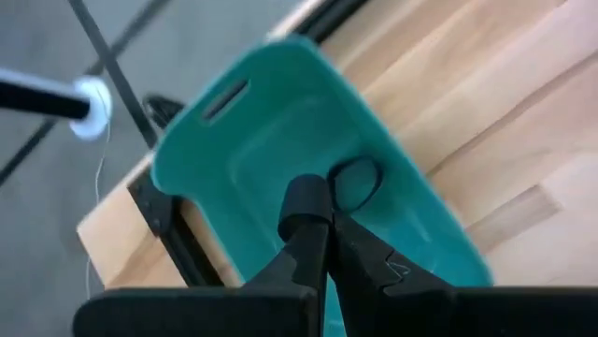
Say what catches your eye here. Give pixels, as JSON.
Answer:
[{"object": "small black rubber band", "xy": [355, 183]}]

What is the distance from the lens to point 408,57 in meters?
0.23

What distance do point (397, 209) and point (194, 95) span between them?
125.8cm

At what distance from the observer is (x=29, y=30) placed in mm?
1676

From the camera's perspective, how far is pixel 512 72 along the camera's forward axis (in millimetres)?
212

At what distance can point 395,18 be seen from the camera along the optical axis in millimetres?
237

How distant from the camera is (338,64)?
0.25m

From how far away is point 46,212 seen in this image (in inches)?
64.82

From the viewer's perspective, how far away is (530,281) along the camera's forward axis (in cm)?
20.8

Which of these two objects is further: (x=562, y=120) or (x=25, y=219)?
(x=25, y=219)

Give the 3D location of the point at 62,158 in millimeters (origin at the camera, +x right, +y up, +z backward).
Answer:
(-1281, 68, -1602)

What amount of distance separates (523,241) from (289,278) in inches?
8.58

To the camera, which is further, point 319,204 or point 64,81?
point 64,81

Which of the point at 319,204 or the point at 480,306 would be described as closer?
the point at 480,306

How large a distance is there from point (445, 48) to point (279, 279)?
22.9 cm

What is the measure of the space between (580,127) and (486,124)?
0.182 ft

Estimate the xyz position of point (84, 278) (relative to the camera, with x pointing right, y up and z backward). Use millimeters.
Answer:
(-1125, -554, -1552)

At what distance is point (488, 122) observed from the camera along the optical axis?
0.710 ft
